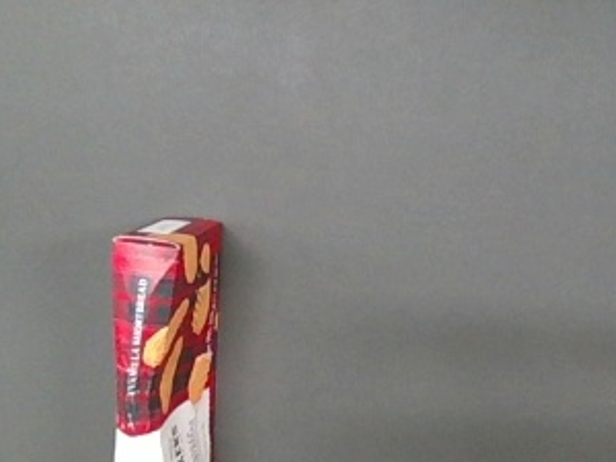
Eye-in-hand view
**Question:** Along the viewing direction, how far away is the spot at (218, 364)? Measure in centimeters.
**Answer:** I'd say 55.4 centimeters.

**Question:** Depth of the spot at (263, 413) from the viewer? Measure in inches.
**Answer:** Around 21.9 inches.

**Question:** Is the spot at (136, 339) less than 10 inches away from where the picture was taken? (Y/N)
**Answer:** N

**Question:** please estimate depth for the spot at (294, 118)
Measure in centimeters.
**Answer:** Looks like 52.5 centimeters.

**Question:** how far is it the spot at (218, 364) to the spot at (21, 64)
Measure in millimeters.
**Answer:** The distance is about 232 millimeters.

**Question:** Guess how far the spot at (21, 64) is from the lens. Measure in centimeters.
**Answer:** 53.3 centimeters or so.

